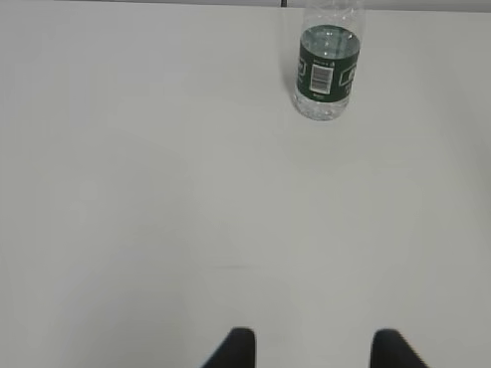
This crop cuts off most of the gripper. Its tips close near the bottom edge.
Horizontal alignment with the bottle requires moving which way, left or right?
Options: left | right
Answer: right
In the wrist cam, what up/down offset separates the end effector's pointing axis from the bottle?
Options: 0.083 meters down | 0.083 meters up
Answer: 0.083 meters up
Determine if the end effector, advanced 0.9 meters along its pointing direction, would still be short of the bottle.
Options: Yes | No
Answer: No
